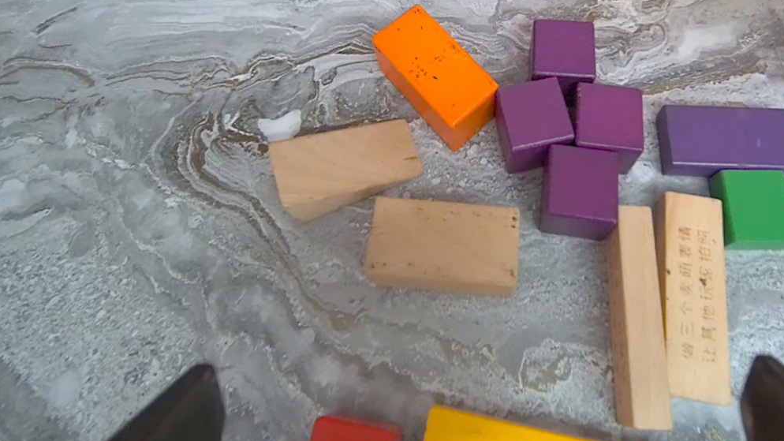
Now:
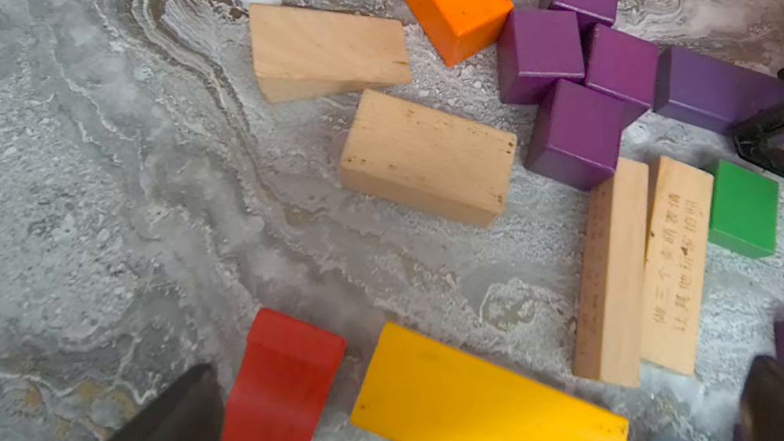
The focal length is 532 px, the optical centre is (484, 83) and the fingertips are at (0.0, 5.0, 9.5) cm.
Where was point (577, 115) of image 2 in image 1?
[572, 176]
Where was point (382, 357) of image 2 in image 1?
[431, 440]
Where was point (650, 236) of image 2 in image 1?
[666, 274]
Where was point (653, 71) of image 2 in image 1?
[641, 114]
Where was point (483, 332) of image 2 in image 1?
[525, 397]
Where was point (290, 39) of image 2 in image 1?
[307, 165]
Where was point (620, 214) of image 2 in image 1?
[629, 262]
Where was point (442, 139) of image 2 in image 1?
[451, 228]
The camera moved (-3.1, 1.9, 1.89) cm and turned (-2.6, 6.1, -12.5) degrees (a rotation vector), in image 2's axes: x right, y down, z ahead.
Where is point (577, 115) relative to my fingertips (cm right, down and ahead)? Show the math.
Same point in image 1: (572, 176)
Lens distortion: small
Corrected for the turn = (572, 176) rotated by (2.6, -6.1, 12.5) degrees = (495, 161)
Shift in x = 495 - 577 = -82 px
Pixels from centre = 495 - 484 = 11 px
Depth = (focal length × move right - pixels from centre × move ahead) / shift = (532 × (-3.1) - 11 × 1.89) / (-82) = (-1649.2 - 20.79) / (-82) = -1669.99 / (-82) = 20.4 cm
Right of the camera = (x - centre x) × depth / focal length = (577 - 484) × 20.4 / 532 = 3.6 cm
Down from the camera = (y - centre y) × depth / focal length = (115 - 83) × 20.4 / 532 = 1.2 cm
From the fingertips = (right, down, depth) - fingertips = (3.6, 1.2, 20.4) - (0.0, 5.0, 9.5) = (3.6, -3.8, 10.9) cm
Between the fingers? no
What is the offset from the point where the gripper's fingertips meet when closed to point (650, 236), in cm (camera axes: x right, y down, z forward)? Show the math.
Same point in image 1: (666, 274)
Lens distortion: small
Corrected for the turn = (666, 274) rotated by (2.6, -6.1, 12.5) degrees = (562, 270)
Shift in x = 562 - 650 = -88 px
Pixels from centre = 562 - 484 = 78 px
Depth = (focal length × move right - pixels from centre × move ahead) / shift = (532 × (-3.1) - 78 × 1.89) / (-88) = (-1649.2 - 147.42) / (-88) = -1796.62 / (-88) = 20.4 cm
Right of the camera ≈ 6.4 cm
Down from the camera ≈ 5.5 cm
From the fingertips = (right, down, depth) - fingertips = (6.4, 5.5, 20.4) - (0.0, 5.0, 9.5) = (6.4, 0.5, 10.9) cm
Between the fingers? no
